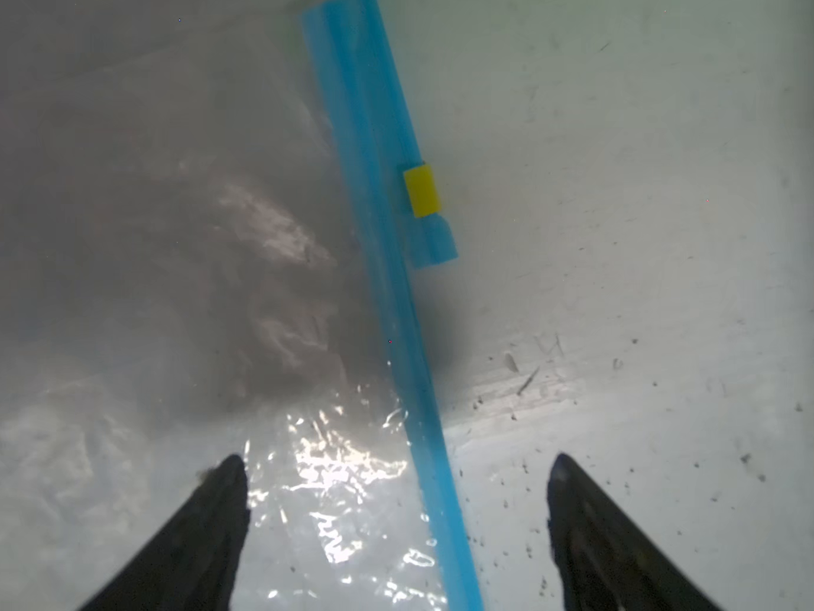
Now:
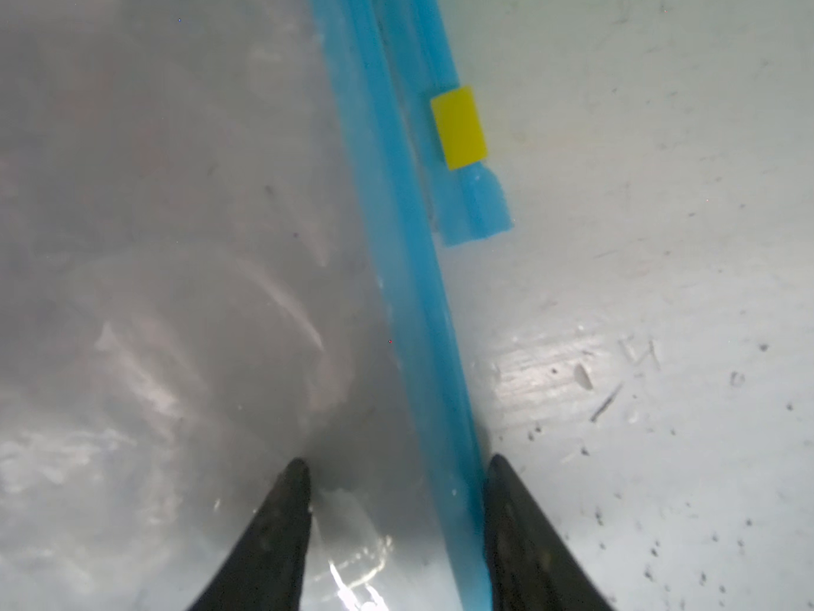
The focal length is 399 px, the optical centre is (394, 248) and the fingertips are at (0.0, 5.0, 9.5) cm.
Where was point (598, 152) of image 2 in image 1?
[515, 207]
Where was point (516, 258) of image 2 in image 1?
[462, 278]
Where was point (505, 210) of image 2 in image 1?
[453, 245]
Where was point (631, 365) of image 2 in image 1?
[544, 354]
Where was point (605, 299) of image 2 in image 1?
[524, 307]
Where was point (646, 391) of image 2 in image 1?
[555, 373]
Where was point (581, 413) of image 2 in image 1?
[510, 389]
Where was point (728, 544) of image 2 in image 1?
[618, 486]
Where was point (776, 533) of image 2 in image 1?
[651, 477]
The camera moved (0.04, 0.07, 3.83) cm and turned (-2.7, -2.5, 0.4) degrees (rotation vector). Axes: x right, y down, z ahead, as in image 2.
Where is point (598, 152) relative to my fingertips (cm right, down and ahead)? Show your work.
Same point in image 1: (515, 207)
Lens distortion: small
With the camera's turn undone = (515, 207) rotated by (2.7, 2.5, -0.4) degrees = (535, 186)
Shift in x = 535 - 598 = -63 px
Pixels from centre = 535 - 394 = 141 px
Depth = (focal length * move right - pixels from centre * move ahead) / shift = (399 * 0.04 - 141 * 3.83) / (-63) = (15.96 - 540.03) / (-63) = -524.07 / (-63) = 8.3 cm
Right of the camera = (x - centre x) * depth / focal length = (598 - 394) * 8.3 / 399 = 4.2 cm
Down from the camera = (y - centre y) * depth / focal length = (152 - 248) * 8.3 / 399 = -2.0 cm
Offset = (right, down, depth) - fingertips = (4.2, -2.0, 8.3) - (0.0, 5.0, 9.5) = (4.2, -7.0, -1.2) cm
If I closed now, would that point be between the fingertips? no
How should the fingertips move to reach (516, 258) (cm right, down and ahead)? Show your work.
Same point in image 1: (462, 278)
Lens distortion: small
With the camera's turn undone = (462, 278) rotated by (2.7, 2.5, -0.4) degrees = (480, 259)
Shift in x = 480 - 516 = -36 px
Pixels from centre = 480 - 394 = 86 px
Depth = (focal length * move right - pixels from centre * move ahead) / shift = (399 * 0.04 - 86 * 3.83) / (-36) = (15.96 - 329.38) / (-36) = -313.42 / (-36) = 8.7 cm
Right of the camera = (x - centre x) * depth / focal length = (516 - 394) * 8.7 / 399 = 2.7 cm
Down from the camera = (y - centre y) * depth / focal length = (258 - 248) * 8.7 / 399 = 0.2 cm
Offset = (right, down, depth) - fingertips = (2.7, 0.2, 8.7) - (0.0, 5.0, 9.5) = (2.7, -4.8, -0.8) cm
If I closed now, would that point be between the fingertips? no
